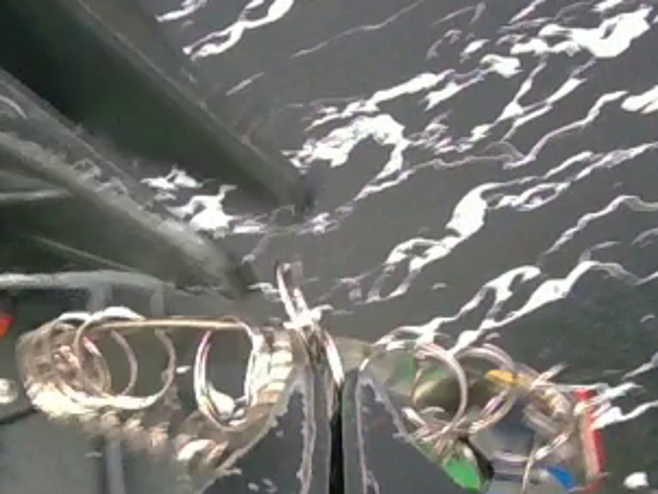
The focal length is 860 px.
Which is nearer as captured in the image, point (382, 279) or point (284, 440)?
point (284, 440)

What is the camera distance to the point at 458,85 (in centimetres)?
49.0

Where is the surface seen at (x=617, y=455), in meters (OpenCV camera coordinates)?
(0.122, 0.088, 0.354)

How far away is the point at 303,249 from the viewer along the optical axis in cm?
46.1

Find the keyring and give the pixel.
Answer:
(290, 301)

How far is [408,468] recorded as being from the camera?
0.096 m

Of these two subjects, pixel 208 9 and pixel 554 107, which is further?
pixel 208 9

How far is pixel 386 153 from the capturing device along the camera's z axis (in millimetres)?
479

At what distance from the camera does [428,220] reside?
447 millimetres

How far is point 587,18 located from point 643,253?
0.161 metres

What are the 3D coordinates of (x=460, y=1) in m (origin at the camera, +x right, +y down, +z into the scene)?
(0.081, -0.151, 0.526)

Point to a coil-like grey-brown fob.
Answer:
(153, 375)

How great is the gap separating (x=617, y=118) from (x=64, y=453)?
1.097 feet

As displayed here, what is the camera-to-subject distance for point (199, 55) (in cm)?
57.2

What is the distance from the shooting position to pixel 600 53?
47.3cm

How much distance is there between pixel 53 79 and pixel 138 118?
2.3 centimetres

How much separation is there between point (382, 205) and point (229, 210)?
0.090 metres

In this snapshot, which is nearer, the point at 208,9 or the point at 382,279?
the point at 382,279

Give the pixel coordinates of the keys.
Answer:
(524,436)

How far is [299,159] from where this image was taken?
496 mm
